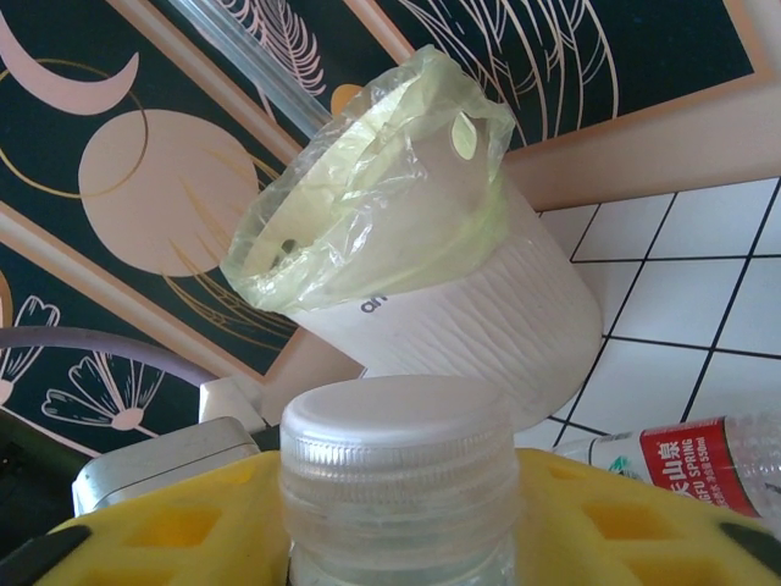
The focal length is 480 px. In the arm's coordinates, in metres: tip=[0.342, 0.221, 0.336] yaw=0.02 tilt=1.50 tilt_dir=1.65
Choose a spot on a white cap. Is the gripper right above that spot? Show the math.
White cap: at (397, 452)
Spot straight below the gripper: (400, 476)
Offset right in the picture: about 0.014 m
Offset up in the picture: about -0.012 m (as if seen from straight overhead; perspective puts the point's pixel above the landing spot)
Picture right, in the arm's axes = (cos(yaw), sin(yaw)) = (cos(0.02), sin(0.02)) = (1.000, 0.020)
Picture up, in the arm's axes = (-sin(yaw), cos(yaw)) = (-0.020, 1.000)
Move = offset right * picture right + offset up * picture up = 0.014 * (1.000, 0.020) + (-0.012) * (-0.020, 1.000) = (0.014, -0.012) m
Target = tip + move = (0.342, 0.221) + (0.014, -0.012) = (0.356, 0.209) m
Distance to move = sqrt(0.014^2 + (-0.012)^2) = 0.018 m
Lined up (within 0.02 m)? 0.018 < 0.02, so yes
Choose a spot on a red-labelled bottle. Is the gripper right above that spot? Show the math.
Red-labelled bottle: at (696, 458)
Spot straight below the gripper: (400, 476)
Offset right in the picture: about 0.029 m
Offset up in the picture: about 0.142 m
Picture right, in the arm's axes = (cos(yaw), sin(yaw)) = (cos(0.02), sin(0.02)) = (1.000, 0.020)
Picture up, in the arm's axes = (-sin(yaw), cos(yaw)) = (-0.020, 1.000)
Move = offset right * picture right + offset up * picture up = 0.029 * (1.000, 0.020) + 0.142 * (-0.020, 1.000) = (0.026, 0.143) m
Target = tip + move = (0.342, 0.221) + (0.026, 0.143) = (0.368, 0.364) m
Distance to move = sqrt(0.026^2 + 0.143^2) = 0.145 m
Lined up (within 0.02 m)? 0.145 >= 0.02, so no
